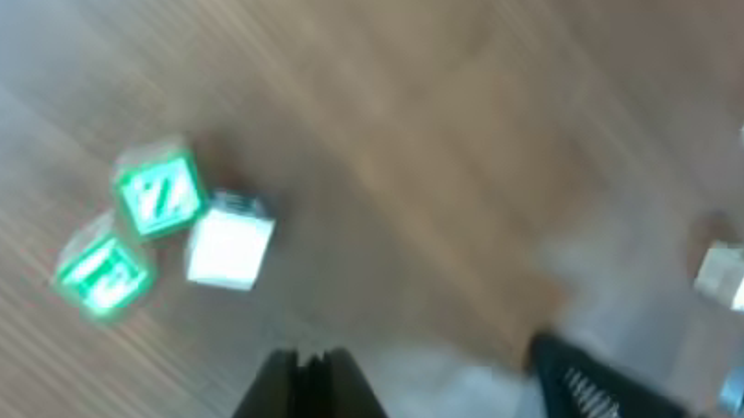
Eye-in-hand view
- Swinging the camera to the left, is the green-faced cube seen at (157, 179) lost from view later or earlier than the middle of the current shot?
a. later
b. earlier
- a. later
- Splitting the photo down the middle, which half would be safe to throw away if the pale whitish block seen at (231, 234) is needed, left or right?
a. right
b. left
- a. right
